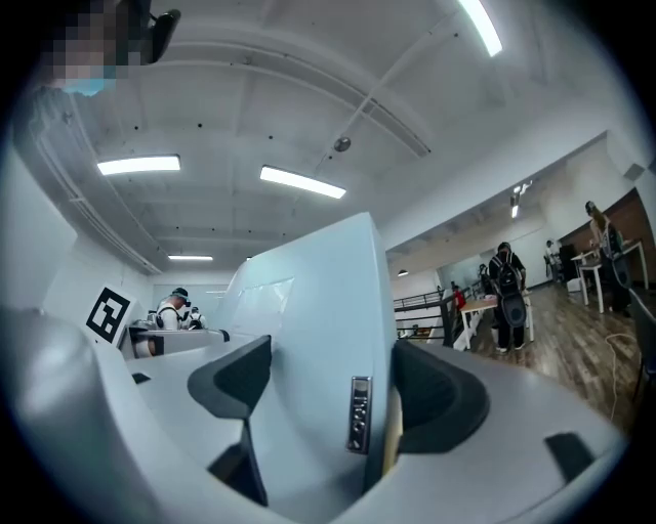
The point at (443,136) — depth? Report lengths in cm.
Its depth is about 189.3cm.
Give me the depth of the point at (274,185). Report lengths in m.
It's 3.015m away.
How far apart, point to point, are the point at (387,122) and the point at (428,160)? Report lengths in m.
Approximately 1.109m.
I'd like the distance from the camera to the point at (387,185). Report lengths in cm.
It's 309.0cm away.
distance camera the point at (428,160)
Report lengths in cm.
About 227.0cm.
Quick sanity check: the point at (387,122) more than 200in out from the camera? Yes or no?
No.
